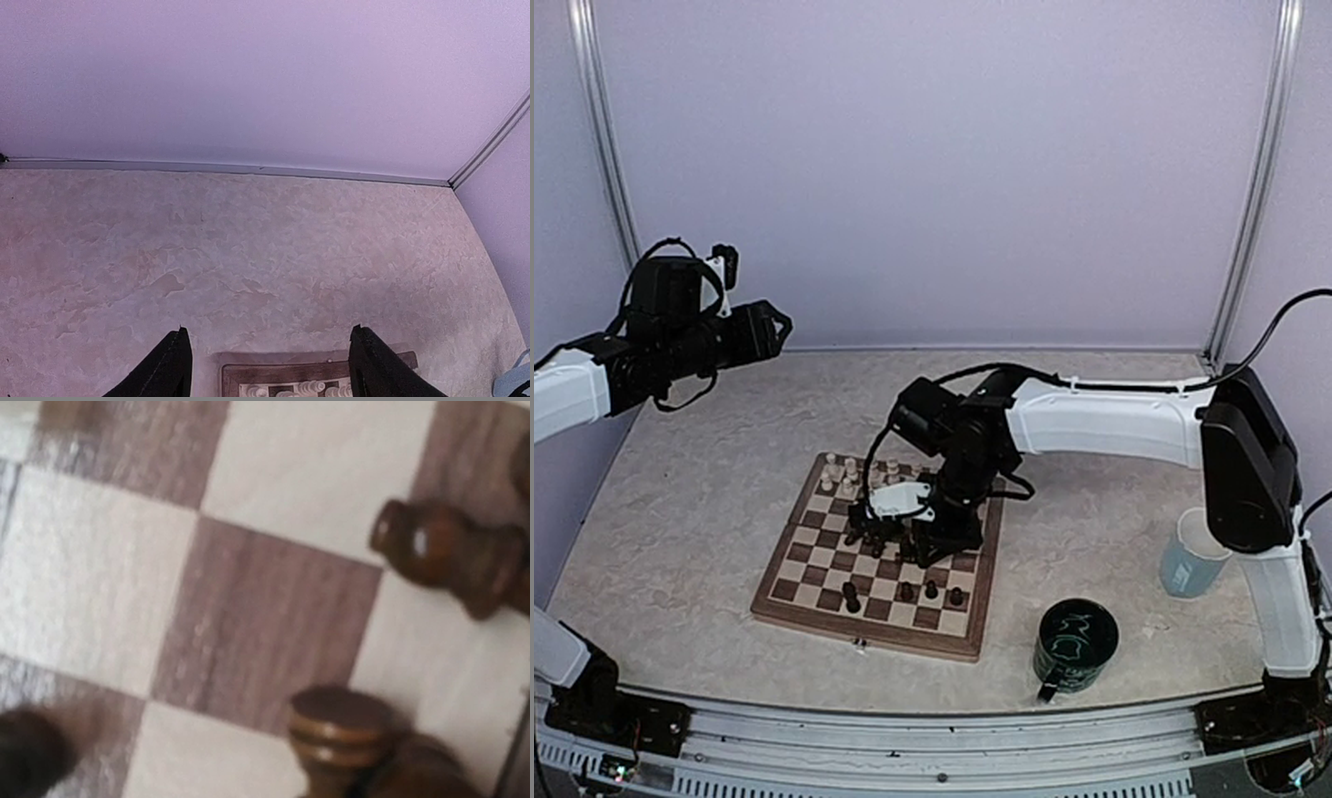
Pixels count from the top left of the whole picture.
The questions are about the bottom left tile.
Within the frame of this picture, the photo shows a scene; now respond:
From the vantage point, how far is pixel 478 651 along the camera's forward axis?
0.349ft

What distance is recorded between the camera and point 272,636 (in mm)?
108

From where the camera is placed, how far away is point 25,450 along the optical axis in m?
0.11

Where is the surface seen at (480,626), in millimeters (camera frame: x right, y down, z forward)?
(34, 4, 106)

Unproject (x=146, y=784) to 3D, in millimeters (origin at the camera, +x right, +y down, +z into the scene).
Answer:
(-19, 30, 111)

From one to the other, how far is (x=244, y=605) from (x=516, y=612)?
43mm

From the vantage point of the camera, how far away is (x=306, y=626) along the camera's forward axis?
10.7 centimetres

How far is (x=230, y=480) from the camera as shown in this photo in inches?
4.18

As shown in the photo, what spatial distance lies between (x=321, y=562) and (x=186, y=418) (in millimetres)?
31

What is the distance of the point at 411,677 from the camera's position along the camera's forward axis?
10.7cm

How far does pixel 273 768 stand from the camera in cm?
10.9

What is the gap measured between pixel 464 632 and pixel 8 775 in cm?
7.1

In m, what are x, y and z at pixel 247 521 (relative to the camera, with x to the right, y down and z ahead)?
(-0.003, -0.012, 0.106)

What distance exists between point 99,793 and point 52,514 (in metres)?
0.05

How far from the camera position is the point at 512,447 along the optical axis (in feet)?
0.34

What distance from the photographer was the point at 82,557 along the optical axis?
0.355 feet

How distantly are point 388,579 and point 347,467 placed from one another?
0.060 feet

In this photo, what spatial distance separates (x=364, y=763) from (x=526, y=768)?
0.105 feet
